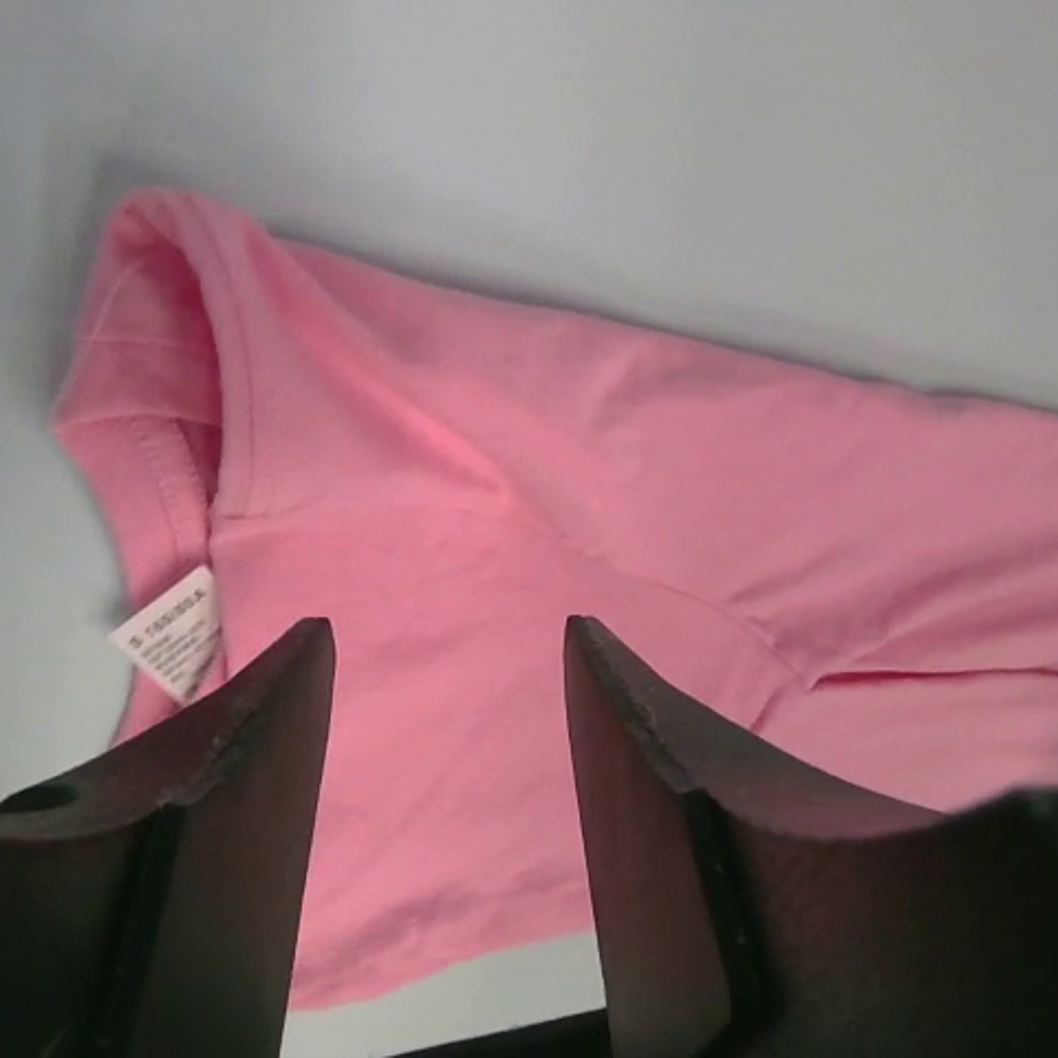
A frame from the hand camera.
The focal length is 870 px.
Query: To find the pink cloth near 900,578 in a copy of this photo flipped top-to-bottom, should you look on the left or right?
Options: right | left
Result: right
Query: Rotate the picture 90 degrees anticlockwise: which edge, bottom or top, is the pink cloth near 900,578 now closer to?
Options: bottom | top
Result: top
